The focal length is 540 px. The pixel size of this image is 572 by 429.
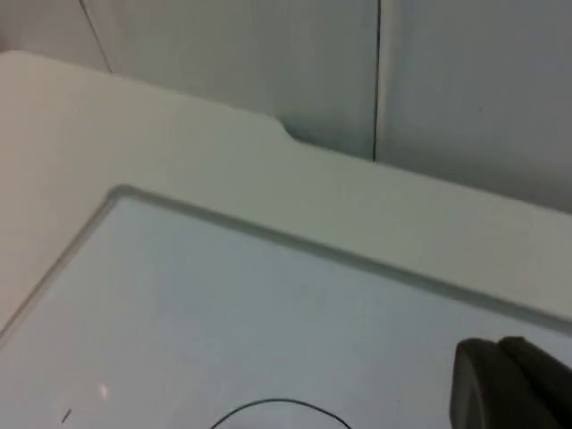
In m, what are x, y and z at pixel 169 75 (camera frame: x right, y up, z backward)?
(-0.152, 0.203, -0.717)

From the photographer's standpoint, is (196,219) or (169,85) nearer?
(196,219)

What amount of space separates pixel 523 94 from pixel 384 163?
7.39 inches

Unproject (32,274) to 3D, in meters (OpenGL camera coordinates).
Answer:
(-0.262, -0.046, -0.570)

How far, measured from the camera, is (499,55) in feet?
1.619

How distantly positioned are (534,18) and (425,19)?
0.300 feet

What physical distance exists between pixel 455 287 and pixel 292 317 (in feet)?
0.498

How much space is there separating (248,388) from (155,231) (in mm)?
209

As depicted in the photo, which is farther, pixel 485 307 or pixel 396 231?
pixel 396 231

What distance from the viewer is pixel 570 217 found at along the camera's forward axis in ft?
1.769

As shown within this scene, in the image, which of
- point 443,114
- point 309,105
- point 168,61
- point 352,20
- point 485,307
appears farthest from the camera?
point 168,61

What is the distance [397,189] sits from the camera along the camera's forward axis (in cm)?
58.3

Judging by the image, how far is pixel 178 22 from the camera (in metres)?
0.637

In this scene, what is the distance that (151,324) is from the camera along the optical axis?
515 mm

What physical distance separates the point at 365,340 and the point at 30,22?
0.644 m

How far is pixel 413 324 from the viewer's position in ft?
1.588

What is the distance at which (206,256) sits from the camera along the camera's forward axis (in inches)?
21.86

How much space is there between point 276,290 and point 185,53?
0.334 metres

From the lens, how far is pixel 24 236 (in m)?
0.603

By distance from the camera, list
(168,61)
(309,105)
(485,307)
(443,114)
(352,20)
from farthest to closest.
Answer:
1. (168,61)
2. (309,105)
3. (443,114)
4. (352,20)
5. (485,307)

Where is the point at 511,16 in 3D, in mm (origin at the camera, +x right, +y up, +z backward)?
(189, 179, -460)

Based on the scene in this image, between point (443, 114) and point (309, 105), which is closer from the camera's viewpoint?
point (443, 114)

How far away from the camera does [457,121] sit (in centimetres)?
57.0
